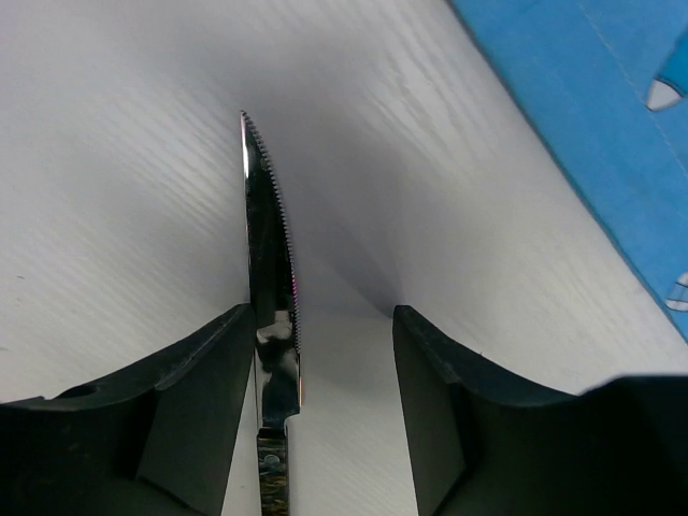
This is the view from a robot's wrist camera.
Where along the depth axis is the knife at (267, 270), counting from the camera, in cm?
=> 14.2
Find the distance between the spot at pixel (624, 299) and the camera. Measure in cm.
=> 15.2
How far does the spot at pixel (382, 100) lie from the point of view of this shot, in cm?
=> 12.4
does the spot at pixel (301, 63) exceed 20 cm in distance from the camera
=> no
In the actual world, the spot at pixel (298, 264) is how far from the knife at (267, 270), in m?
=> 0.011
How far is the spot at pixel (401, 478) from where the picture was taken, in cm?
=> 18.7
